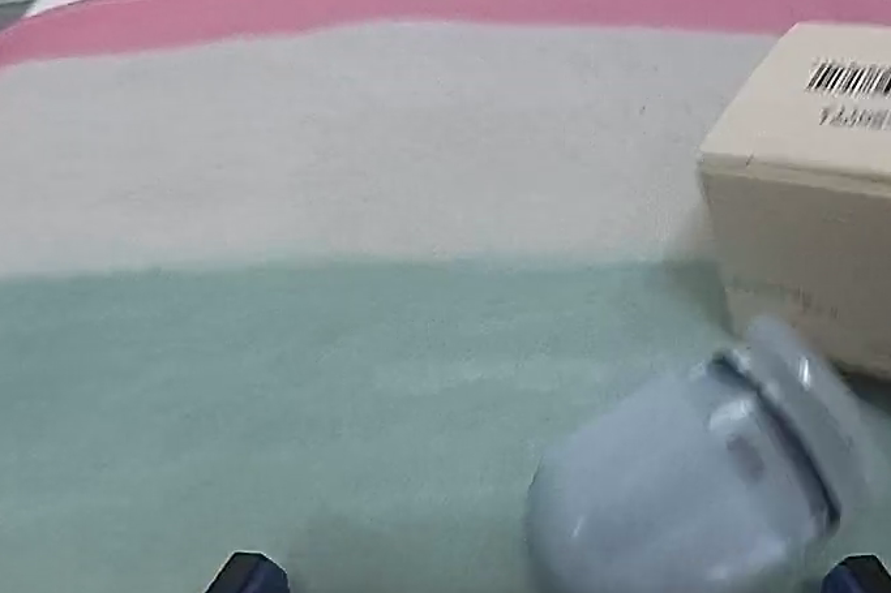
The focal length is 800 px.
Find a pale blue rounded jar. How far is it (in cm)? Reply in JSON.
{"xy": [677, 505], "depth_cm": 11.6}
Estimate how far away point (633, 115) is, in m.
0.180
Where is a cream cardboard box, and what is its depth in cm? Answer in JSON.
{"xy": [886, 203], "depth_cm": 10.5}
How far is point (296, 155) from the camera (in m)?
0.171
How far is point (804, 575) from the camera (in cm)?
12.5
